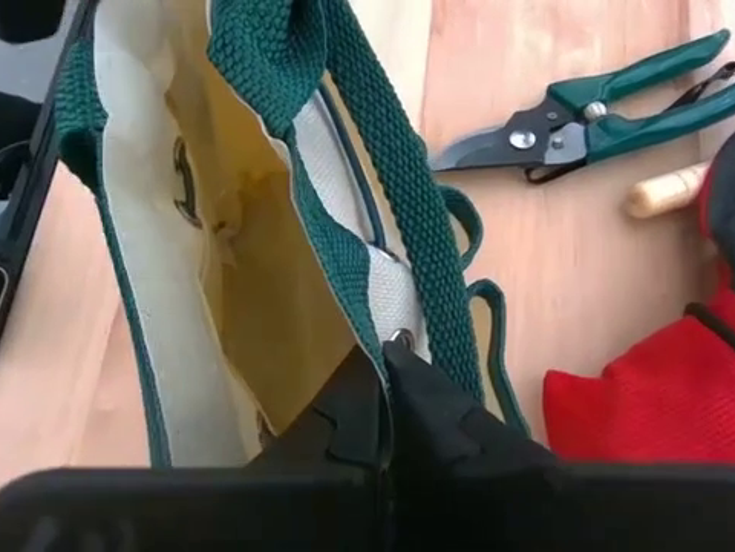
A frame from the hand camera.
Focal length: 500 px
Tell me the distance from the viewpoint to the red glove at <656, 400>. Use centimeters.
I'd estimate 18.1 centimeters.
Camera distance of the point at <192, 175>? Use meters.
0.108 meters, roughly.
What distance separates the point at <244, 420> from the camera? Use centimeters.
Approximately 9.6 centimeters.
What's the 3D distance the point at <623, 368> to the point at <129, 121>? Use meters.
Just about 0.189 meters.
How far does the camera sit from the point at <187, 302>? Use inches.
It's roughly 3.6 inches from the lens.
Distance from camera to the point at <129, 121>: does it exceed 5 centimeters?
yes
